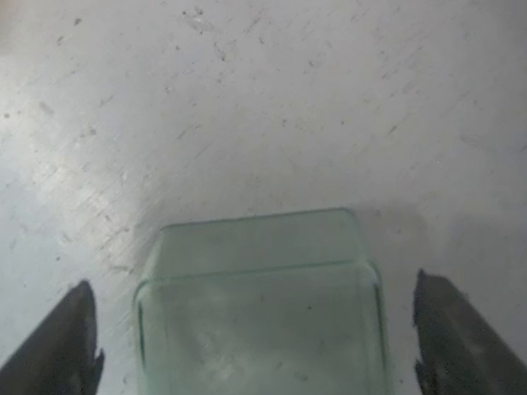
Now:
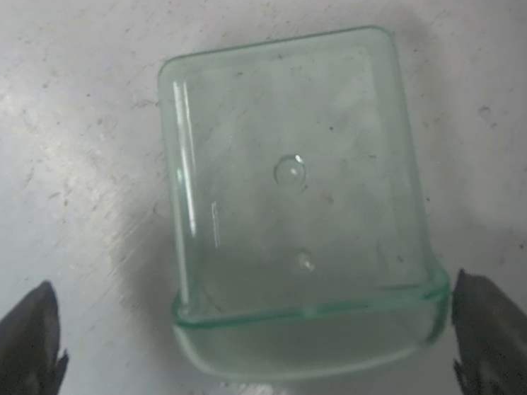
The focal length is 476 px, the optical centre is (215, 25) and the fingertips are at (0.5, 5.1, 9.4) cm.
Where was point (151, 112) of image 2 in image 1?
[123, 280]
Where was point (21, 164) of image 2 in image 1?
out of view
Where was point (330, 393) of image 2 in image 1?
out of view
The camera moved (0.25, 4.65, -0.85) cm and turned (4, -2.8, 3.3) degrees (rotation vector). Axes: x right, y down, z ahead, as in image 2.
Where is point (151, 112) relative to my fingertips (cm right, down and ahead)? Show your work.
Match in image 1: (123, 280)
Lens distortion: small
Without the rotation = (123, 280) rotated by (-4, 2.8, -3.3) degrees = (160, 327)
Parallax in y = 327 - 112 = 215 px
Pixels from centre = 327 - 25 = 302 px
Depth = (focal length * move down - pixels from centre * move ahead) / parallax = (476 * 4.65 - 302 * (-0.85)) / 215 = (2213.4 - (-256.7)) / 215 = 2470.1 / 215 = 11.5 cm
Right of the camera ~ -1.6 cm
Down from the camera ~ 1.9 cm
From the fingertips = (right, down, depth) - fingertips = (-1.6, 1.9, 11.5) - (0.5, 5.1, 9.4) = (-2.1, -3.2, 2.1) cm
Is that point where the fingertips would close? no
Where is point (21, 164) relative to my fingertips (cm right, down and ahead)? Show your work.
Match in image 1: out of view, so can't triangulate
Depth ~ 12.2 cm
Right of the camera ~ -5.0 cm
Down from the camera ~ 3.3 cm
From the fingertips = (right, down, depth) - fingertips = (-5.0, 3.3, 12.2) - (0.5, 5.1, 9.4) = (-5.5, -1.8, 2.8) cm
Is that point where the fingertips would close? no
